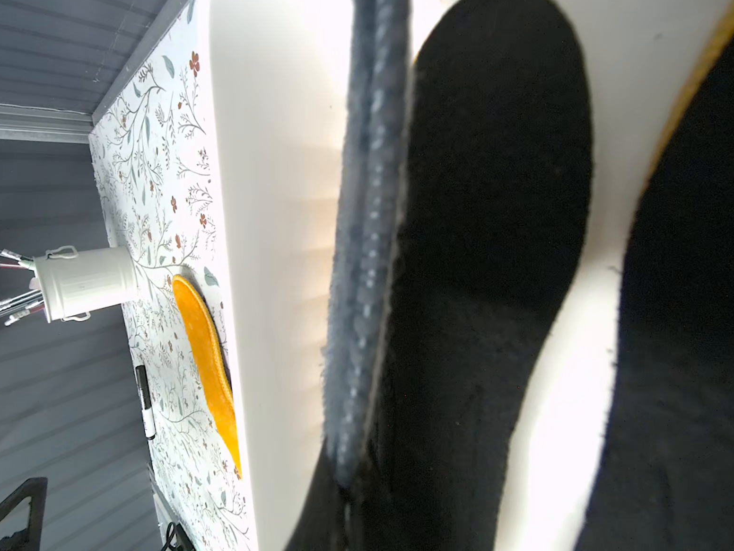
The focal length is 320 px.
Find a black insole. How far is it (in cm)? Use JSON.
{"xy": [710, 471], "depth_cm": 7.2}
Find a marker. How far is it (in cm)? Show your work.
Position in the image: (139, 368)
Opposite edges: (139, 365), (151, 439)
Size in the image = sqrt((151 - 139)^2 + (439 - 365)^2) = 75 px
True size: about 14.5 cm
Depth = focal length * true size / size in the image = 320 * 14.5 / 75 = 61.9 cm
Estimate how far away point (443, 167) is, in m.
0.108
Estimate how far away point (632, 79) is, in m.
0.084
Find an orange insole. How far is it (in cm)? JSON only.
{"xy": [190, 303], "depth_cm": 34.5}
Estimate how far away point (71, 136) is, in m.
0.637
